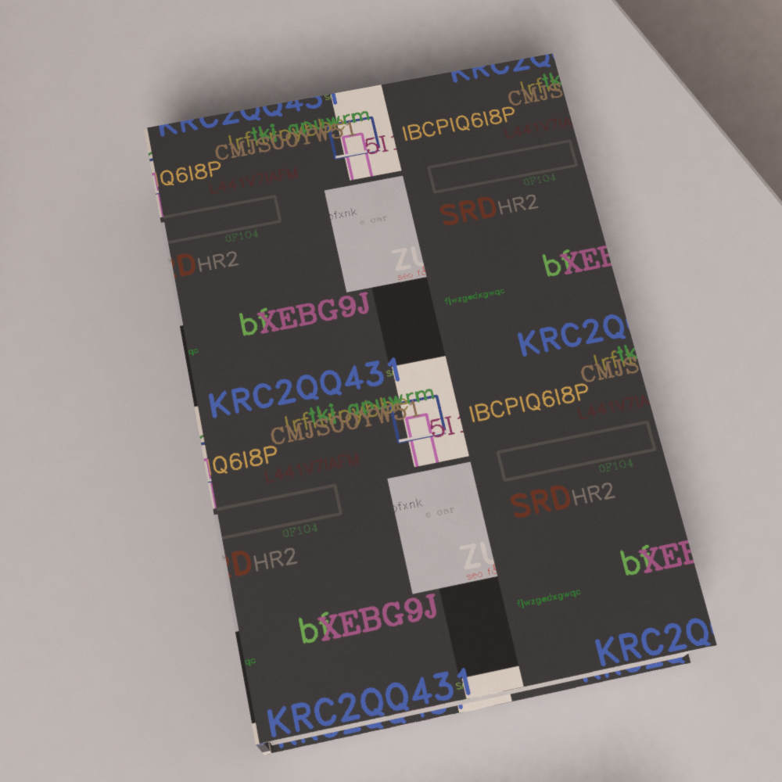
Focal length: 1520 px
Looking through the camera, the book at column 418, row 405 is about 40.3cm away.
In camera coordinates, the spot at pixel column 577, row 376 has a depth of 40.6cm.
Measured from the camera, the closer of the spot at pixel column 534, row 569 and the spot at pixel column 730, row 70 is the spot at pixel column 534, row 569.
From where the picture was taken, the spot at pixel column 330, row 616 is about 38.5cm away.
